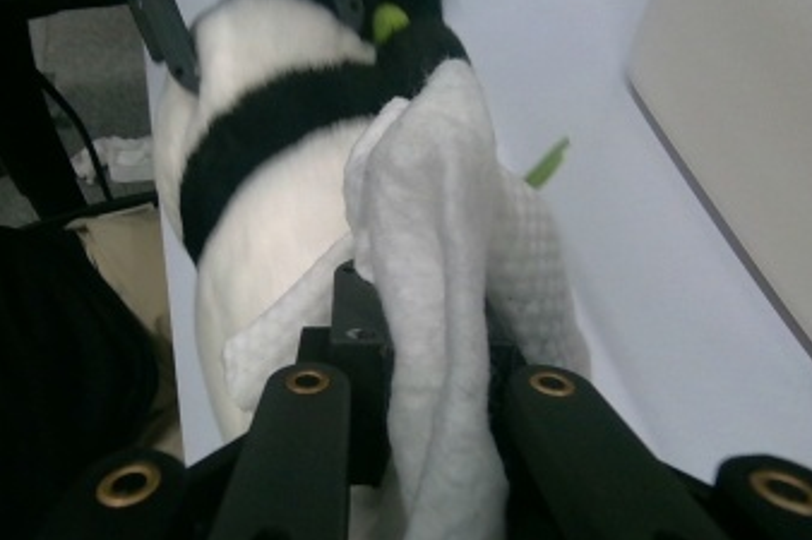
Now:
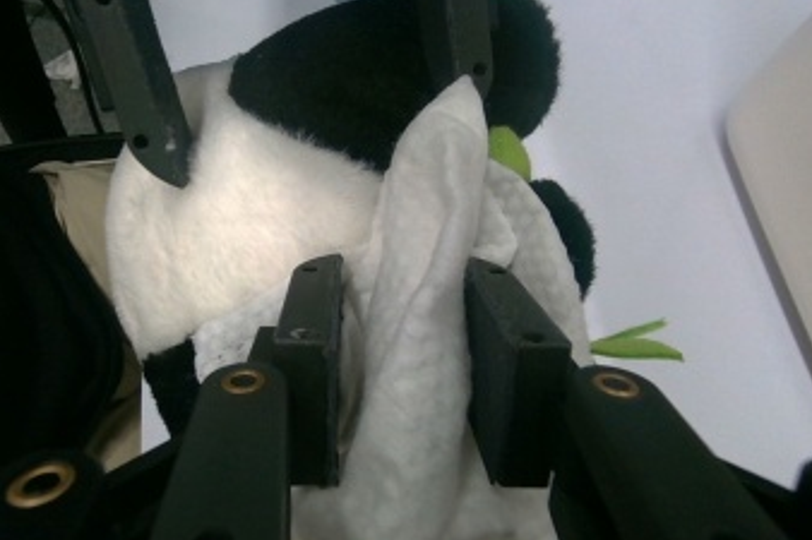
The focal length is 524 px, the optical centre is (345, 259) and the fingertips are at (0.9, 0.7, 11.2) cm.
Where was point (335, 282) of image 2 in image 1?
[269, 132]
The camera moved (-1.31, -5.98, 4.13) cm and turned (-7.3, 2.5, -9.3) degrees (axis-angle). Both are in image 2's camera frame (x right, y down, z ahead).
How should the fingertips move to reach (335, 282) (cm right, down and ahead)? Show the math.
Same point in image 1: (269, 132)
Lens distortion: small
With the camera's turn undone = (269, 132) rotated by (7.3, -2.5, 9.3) degrees = (270, 45)
Shift in y = 45 - 282 = -237 px
Pixels from centre = 45 - 259 = -214 px
Depth = (focal length * move down - pixels from centre * move ahead) / shift = (524 * (-5.98) - (-214) * 4.13) / (-237) = (-3133.52 - (-883.82)) / (-237) = -2249.7 / (-237) = 9.5 cm
Right of the camera = (x - centre x) * depth / focal length = (335 - 345) * 9.5 / 524 = -0.2 cm
Down from the camera = (y - centre y) * depth / focal length = (282 - 259) * 9.5 / 524 = 0.4 cm
From the fingertips = (right, down, depth) - fingertips = (-0.2, 0.4, 9.5) - (0.9, 0.7, 11.2) = (-1.1, -0.3, -1.7) cm
Would closing now pinch that exact spot? yes
